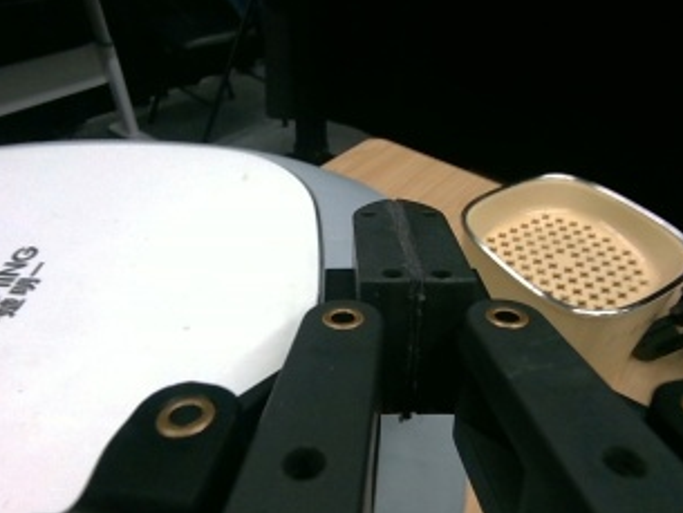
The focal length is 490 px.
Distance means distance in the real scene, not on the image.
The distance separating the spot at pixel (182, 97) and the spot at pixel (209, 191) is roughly 240 centimetres.
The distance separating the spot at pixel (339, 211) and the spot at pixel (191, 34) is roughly 191 centimetres.
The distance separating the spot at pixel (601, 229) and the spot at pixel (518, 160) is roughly 96 centimetres.
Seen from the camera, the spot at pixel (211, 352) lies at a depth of 11 centimetres.
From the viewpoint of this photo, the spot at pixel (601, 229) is 39 centimetres away.
